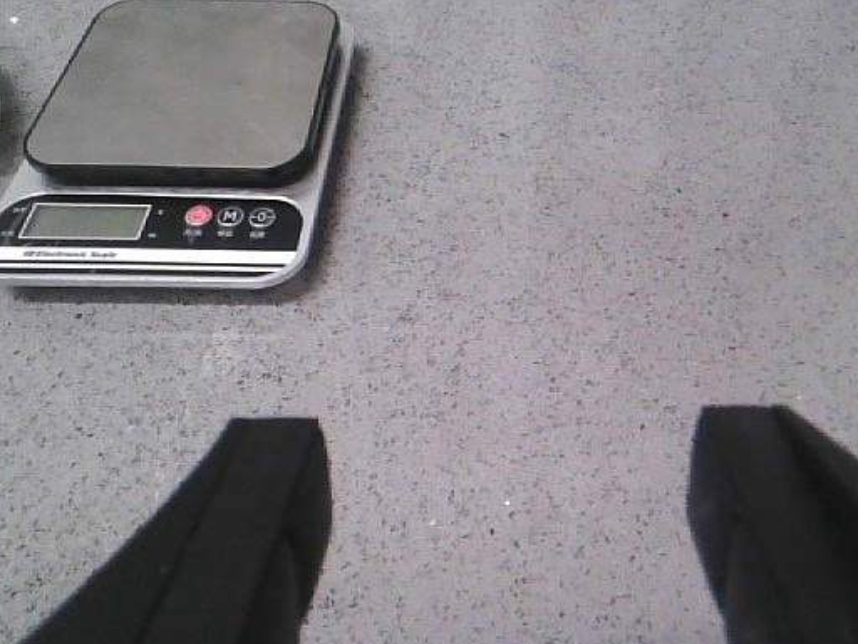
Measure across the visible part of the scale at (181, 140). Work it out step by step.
True span ≈ 14.3 cm
Edges: (25, 140), (331, 147)
Span in pixels = sqrt((331 - 25)^2 + (147 - 140)^2) = 306 px
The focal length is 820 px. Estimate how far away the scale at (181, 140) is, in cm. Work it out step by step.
Distance from the camera = focal length * true span / span in pixels = 820 * 14.3 / 306 = 38.3 cm
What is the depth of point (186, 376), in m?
0.350
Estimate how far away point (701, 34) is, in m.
0.524
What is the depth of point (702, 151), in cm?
44.9
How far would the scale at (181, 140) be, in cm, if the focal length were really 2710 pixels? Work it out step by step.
Distance from the camera = focal length * true span / span in pixels = 2710 * 14.3 / 306 = 126.6 cm
